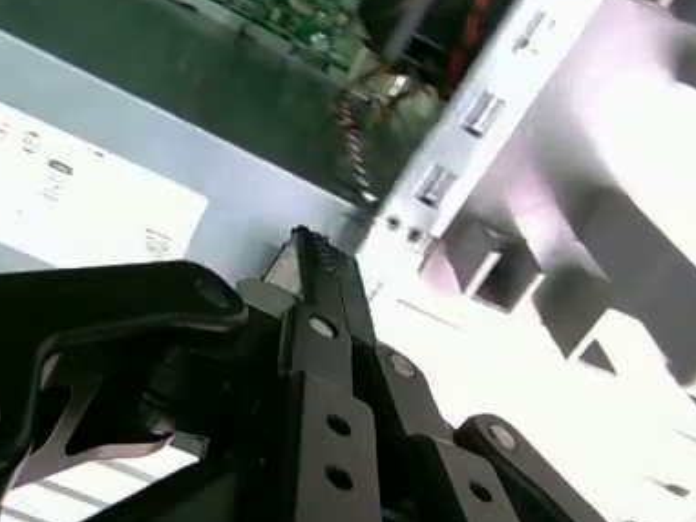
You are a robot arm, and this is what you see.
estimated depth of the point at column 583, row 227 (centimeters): 40
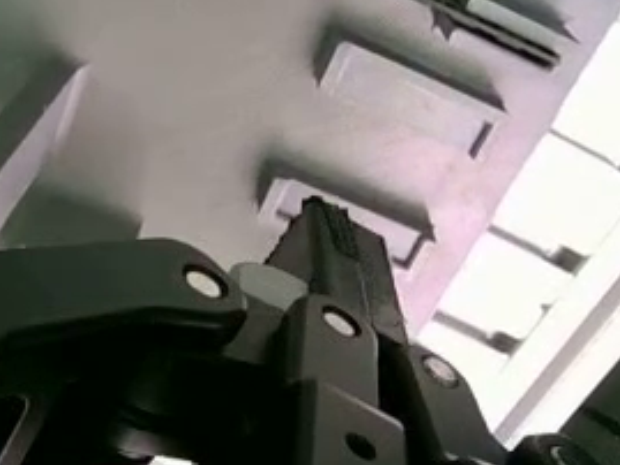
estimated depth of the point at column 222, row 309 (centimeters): 12
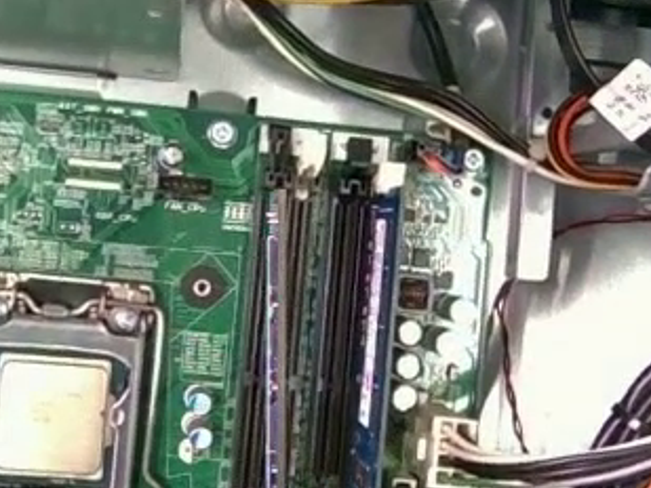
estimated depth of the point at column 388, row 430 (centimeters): 24
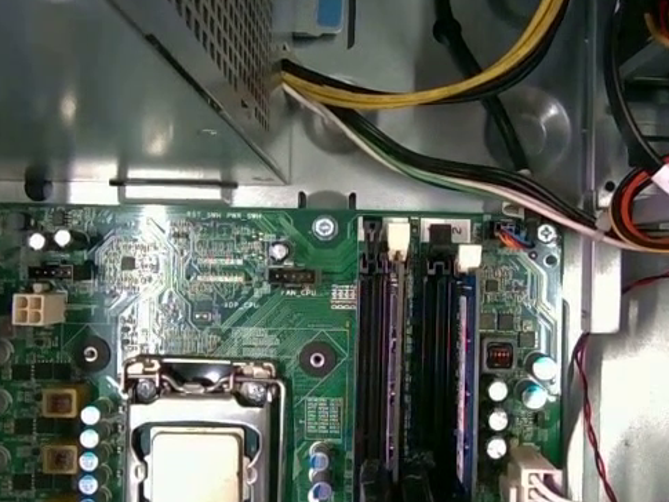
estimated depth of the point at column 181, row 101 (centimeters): 9
